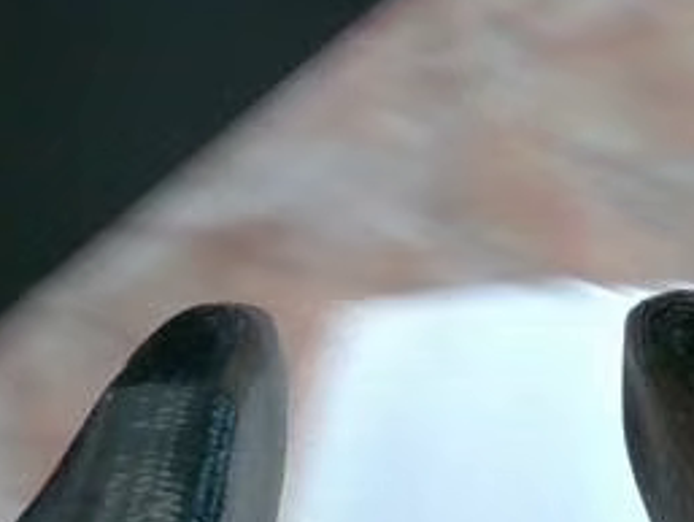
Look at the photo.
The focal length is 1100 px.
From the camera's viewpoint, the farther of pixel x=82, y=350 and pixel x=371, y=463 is pixel x=82, y=350.
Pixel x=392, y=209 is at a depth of 0.28 m.
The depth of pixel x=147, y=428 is 0.07 m.
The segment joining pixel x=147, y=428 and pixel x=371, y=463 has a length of 0.14 m.
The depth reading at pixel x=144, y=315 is 0.26 m.
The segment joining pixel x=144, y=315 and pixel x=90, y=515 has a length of 0.20 m.
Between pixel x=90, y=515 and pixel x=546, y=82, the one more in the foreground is pixel x=90, y=515.
